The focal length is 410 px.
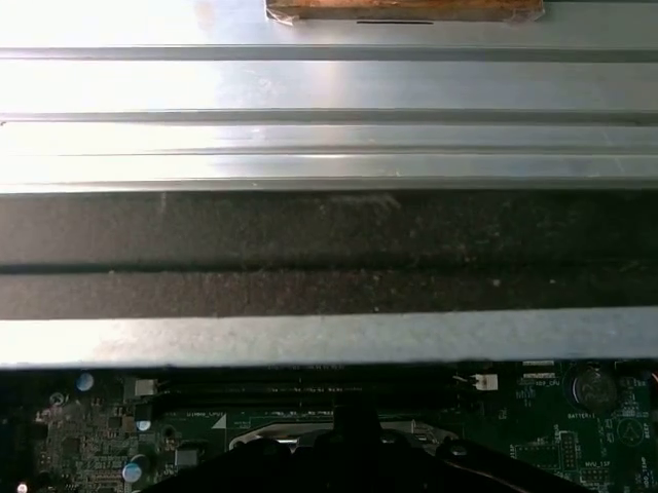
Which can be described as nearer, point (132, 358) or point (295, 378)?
point (132, 358)

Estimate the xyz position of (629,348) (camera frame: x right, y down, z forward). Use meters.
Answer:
(0.033, 0.011, 0.044)

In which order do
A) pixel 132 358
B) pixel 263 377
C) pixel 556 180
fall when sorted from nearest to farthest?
pixel 132 358, pixel 263 377, pixel 556 180

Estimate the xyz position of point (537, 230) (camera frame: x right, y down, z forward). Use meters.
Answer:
(0.022, -0.002, 0.043)

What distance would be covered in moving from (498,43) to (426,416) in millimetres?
209

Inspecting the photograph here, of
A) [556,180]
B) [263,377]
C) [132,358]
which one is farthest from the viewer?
[556,180]

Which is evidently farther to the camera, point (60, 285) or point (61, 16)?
point (61, 16)

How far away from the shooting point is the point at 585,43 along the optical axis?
23.5 centimetres

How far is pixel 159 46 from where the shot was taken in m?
0.230

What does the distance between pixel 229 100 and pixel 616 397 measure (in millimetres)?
245

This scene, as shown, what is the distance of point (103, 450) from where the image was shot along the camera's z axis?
0.179m

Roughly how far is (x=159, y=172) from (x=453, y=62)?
178 mm

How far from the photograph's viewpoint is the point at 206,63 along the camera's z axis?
0.753ft

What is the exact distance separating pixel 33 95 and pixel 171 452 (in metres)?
0.208

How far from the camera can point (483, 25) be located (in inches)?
9.24

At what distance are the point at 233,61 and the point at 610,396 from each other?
0.842 ft

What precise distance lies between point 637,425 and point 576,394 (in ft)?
0.113

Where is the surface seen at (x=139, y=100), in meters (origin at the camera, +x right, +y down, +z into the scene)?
(-0.107, -0.085, 0.227)

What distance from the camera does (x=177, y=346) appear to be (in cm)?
4.2

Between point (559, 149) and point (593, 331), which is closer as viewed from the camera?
point (593, 331)

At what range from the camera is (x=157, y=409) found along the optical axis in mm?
174

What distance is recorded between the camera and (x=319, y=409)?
182mm

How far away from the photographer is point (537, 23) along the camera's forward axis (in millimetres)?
236
